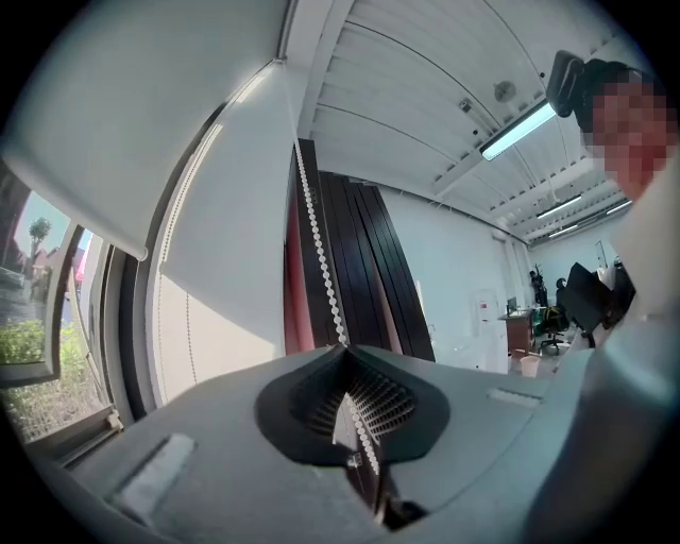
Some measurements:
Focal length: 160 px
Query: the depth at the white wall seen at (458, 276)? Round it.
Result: It's roughly 191 cm from the lens.
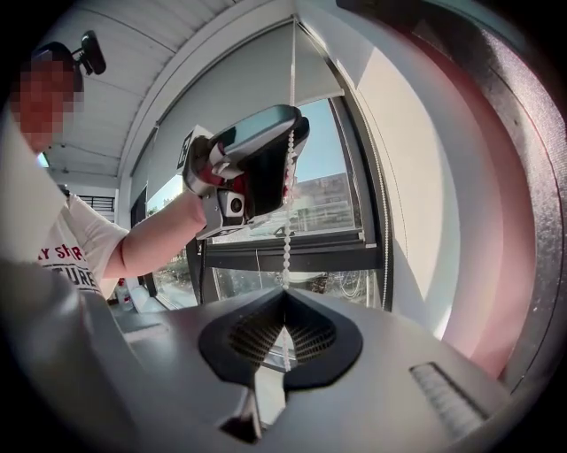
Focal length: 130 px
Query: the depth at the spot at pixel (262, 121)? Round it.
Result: It's roughly 10 cm from the lens.
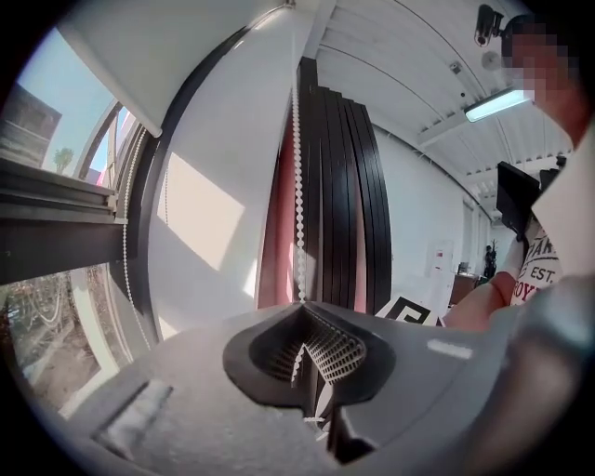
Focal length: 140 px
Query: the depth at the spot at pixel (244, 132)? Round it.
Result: It's roughly 25 cm from the lens.
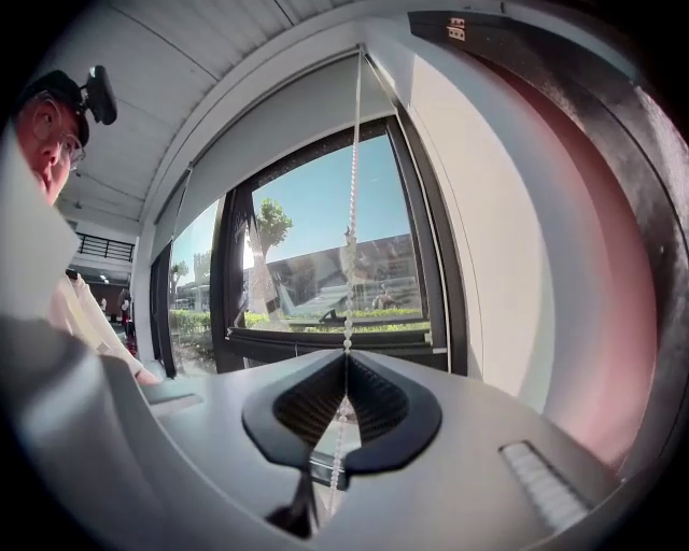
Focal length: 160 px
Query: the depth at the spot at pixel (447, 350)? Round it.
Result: It's roughly 32 cm from the lens.
